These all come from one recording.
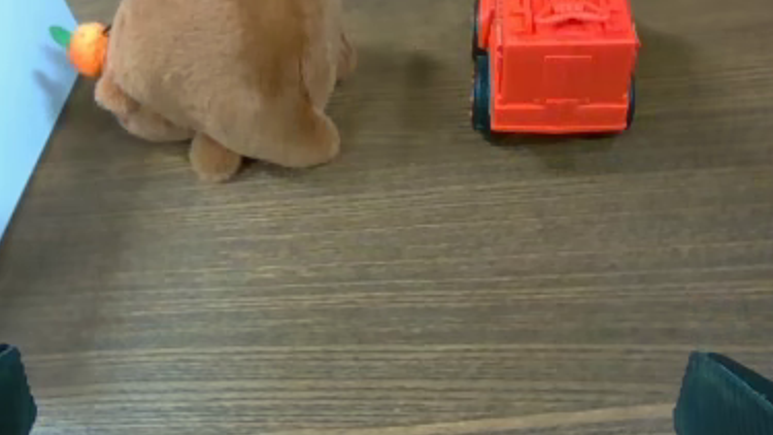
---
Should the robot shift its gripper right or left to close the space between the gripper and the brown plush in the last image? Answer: left
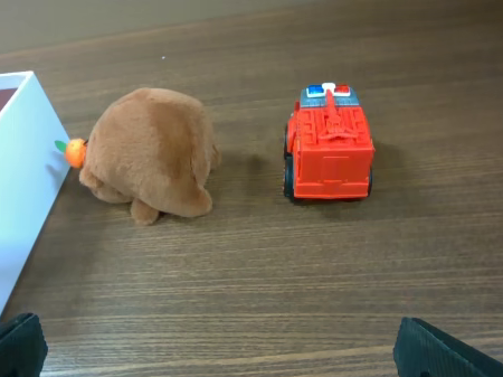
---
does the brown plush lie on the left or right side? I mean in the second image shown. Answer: left
